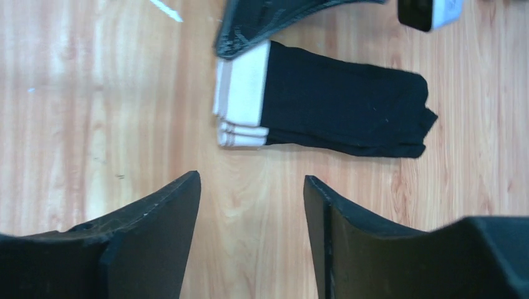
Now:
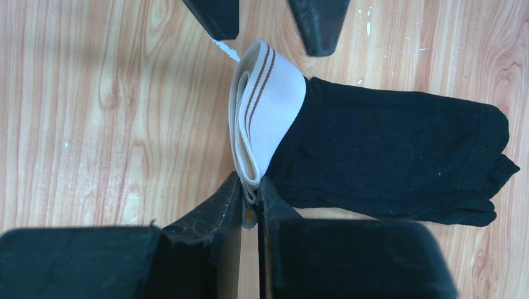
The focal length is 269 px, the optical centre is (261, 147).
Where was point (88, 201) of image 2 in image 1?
[56, 138]
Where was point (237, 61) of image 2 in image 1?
[177, 20]
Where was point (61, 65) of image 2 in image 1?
[18, 20]
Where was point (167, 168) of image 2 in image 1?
[126, 109]
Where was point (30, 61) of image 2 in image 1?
out of view
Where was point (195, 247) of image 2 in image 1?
on the gripper
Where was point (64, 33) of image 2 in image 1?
out of view
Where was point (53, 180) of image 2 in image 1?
[21, 120]
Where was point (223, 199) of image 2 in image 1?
on the gripper
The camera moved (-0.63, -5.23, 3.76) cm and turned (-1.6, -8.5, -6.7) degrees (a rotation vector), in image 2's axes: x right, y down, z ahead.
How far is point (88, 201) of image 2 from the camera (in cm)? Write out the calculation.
Match in image 1: (56, 138)
Lens distortion: small
With the camera's turn undone = (56, 138) rotated by (1.6, 8.5, 6.7) degrees = (115, 112)
Shift in y = 112 - 201 = -89 px
Pixels from centre = 112 - 147 = -35 px
Depth = (focal length · move down - pixels from centre · move ahead) / shift = (269 · (-5.23) - (-35) · 3.76) / (-89) = (-1406.87 - (-131.6)) / (-89) = -1275.27 / (-89) = 14.3 cm
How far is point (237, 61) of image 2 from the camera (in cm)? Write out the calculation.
Match in image 1: (177, 20)
Lens distortion: small
With the camera's turn undone = (177, 20) rotated by (1.6, 8.5, 6.7) degrees = (234, 8)
Shift in y = 8 - 61 = -53 px
Pixels from centre = 8 - 147 = -139 px
Depth = (focal length · move down - pixels from centre · move ahead) / shift = (269 · (-5.23) - (-139) · 3.76) / (-53) = (-1406.87 - (-522.64)) / (-53) = -884.23 / (-53) = 16.7 cm
